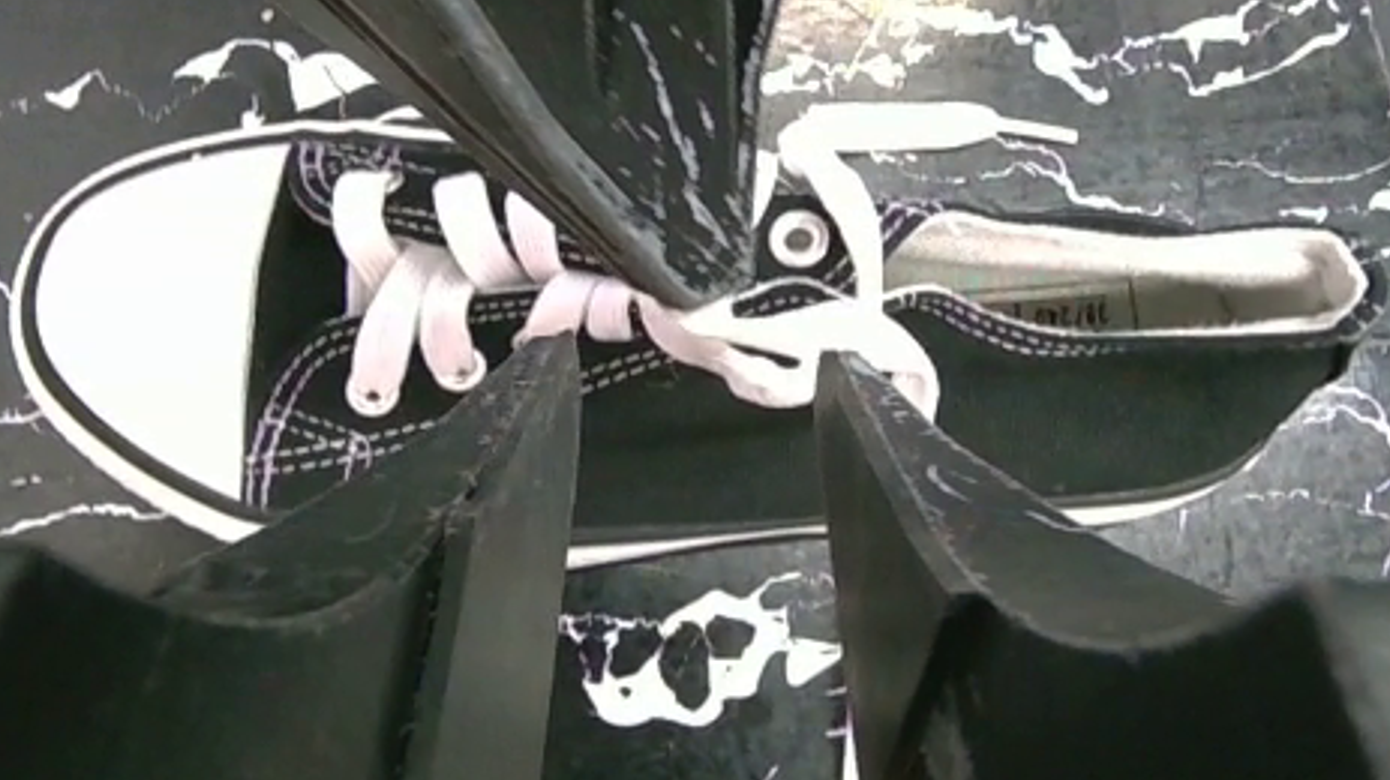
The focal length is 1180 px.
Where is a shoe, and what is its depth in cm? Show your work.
Location: (250, 307)
Opposite edges: (13, 333), (1370, 316)
Apparent size = sqrt((1370 - 13)**2 + (333 - 316)**2) = 1357 px
True size ~ 24.4 cm
Distance = focal length * true size / apparent size = 1180 * 24.4 / 1357 = 21.2 cm
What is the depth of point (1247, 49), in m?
0.28
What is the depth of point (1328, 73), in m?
0.28
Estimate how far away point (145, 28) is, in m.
0.28
